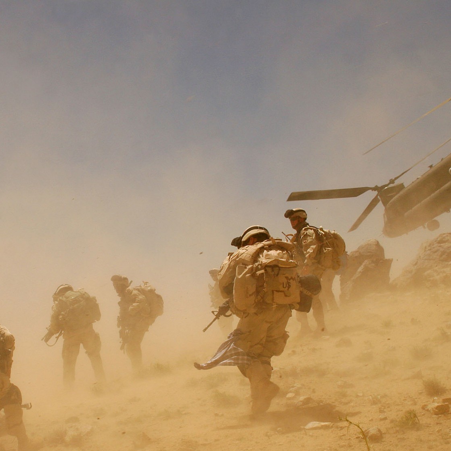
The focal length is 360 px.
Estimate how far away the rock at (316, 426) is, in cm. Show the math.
Edges: (304, 426), (332, 424)
True span ~ 32.6 cm
Apparent span = sqrt((332 - 304)**2 + (426 - 424)**2) = 28 px
Depth = focal length * true span / apparent span = 360 * 32.6 / 28 = 419.1 cm
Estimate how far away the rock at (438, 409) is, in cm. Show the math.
Edges: (427, 409), (450, 408)
True span ~ 22.9 cm
Apparent span = sqrt((450 - 427)**2 + (409 - 408)**2) = 23 px
Depth = focal length * true span / apparent span = 360 * 22.9 / 23 = 358.4 cm
